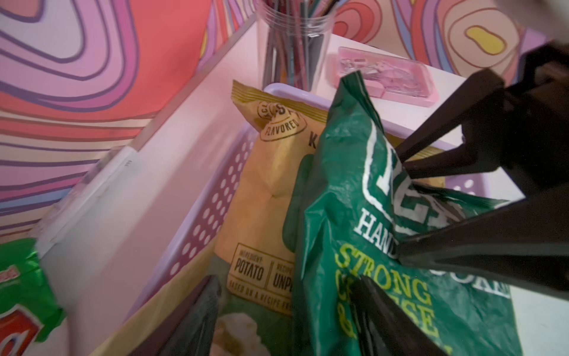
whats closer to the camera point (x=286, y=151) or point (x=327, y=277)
point (x=327, y=277)
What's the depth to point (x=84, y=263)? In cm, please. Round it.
21
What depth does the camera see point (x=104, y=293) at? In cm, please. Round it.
20
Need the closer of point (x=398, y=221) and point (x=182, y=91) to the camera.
point (x=398, y=221)
